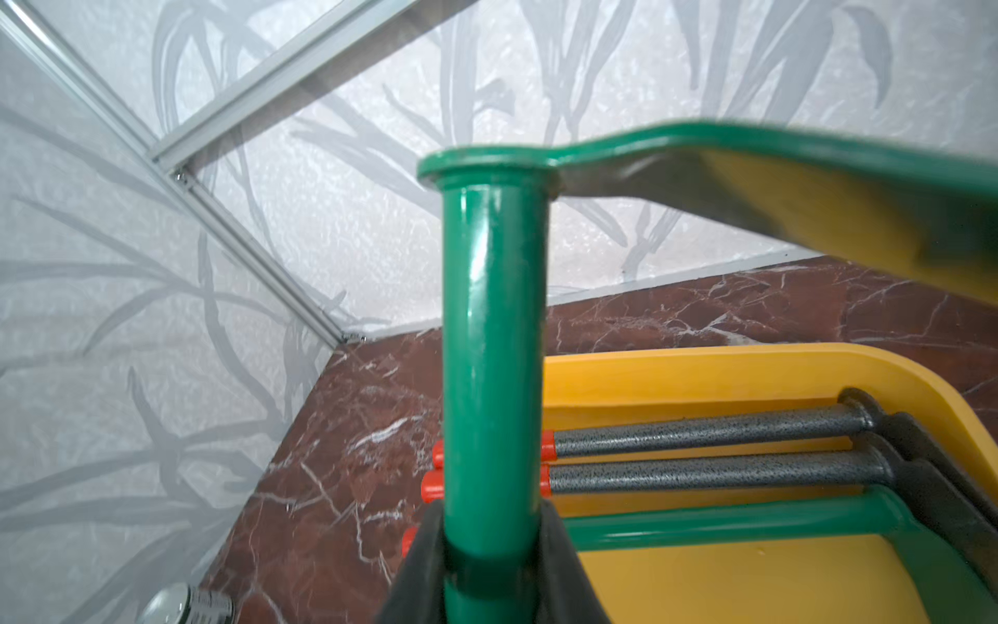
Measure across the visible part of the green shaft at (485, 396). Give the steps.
Actual size ≈ 2.0 cm
Endpoints: (443, 397), (541, 395)
Size in pixels = √((541 − 443)² + (397 − 395)²) = 98 px
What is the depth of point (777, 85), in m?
0.338
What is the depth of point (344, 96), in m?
0.427
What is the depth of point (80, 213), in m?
0.455
